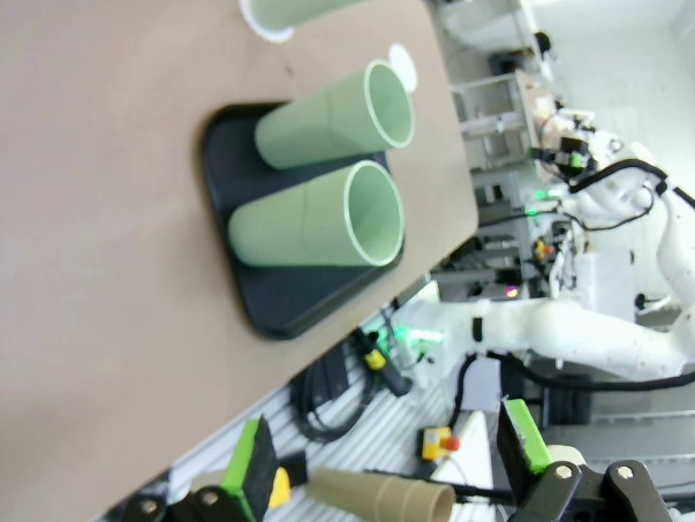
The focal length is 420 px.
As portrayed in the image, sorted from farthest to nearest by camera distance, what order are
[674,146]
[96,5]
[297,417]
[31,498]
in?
[674,146], [297,417], [96,5], [31,498]

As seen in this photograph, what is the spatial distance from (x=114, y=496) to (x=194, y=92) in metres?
0.391

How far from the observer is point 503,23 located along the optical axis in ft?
10.217

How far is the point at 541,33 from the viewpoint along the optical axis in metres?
2.145

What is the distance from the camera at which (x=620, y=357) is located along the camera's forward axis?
657 millimetres

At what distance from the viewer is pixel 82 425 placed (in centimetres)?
27.4

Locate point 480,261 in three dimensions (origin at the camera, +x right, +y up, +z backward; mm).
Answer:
(884, 1, -2705)

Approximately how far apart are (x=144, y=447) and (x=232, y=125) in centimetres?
33.5

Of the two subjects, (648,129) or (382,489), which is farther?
(648,129)

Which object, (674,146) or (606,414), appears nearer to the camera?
(606,414)

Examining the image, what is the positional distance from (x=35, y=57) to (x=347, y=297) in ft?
1.482

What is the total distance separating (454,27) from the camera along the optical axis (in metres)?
3.308

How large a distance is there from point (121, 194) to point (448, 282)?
2554mm

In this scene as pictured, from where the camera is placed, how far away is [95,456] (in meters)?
0.277

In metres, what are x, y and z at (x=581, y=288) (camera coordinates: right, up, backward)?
(1.264, -0.147, -2.022)

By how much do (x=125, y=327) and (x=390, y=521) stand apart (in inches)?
19.10

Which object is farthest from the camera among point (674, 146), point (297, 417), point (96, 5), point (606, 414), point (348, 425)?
point (674, 146)

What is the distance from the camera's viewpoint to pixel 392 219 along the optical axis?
1.236 feet

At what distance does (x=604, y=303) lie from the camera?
6.175 feet

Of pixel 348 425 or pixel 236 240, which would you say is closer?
pixel 236 240

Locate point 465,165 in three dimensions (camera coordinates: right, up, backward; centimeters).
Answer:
(28.5, 23.3, -97.4)

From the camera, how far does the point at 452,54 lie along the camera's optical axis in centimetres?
324.0

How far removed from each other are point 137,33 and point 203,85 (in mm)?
93
